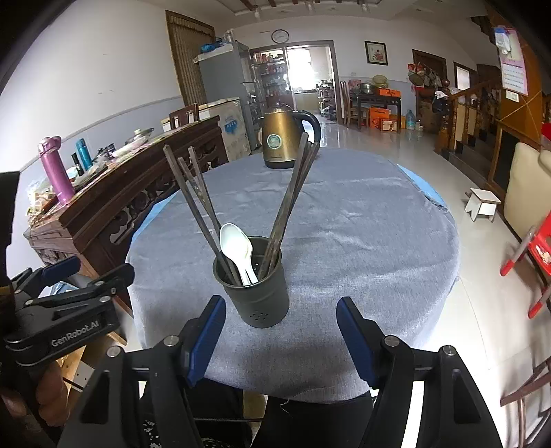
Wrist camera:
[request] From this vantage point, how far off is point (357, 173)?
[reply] Looks like 58 cm.
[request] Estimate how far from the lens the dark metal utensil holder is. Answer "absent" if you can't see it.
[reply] I'd estimate 23 cm.
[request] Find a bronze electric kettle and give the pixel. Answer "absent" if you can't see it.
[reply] (281, 138)
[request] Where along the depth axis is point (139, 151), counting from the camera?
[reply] Looks like 57 cm.
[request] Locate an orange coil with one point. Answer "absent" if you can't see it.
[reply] absent
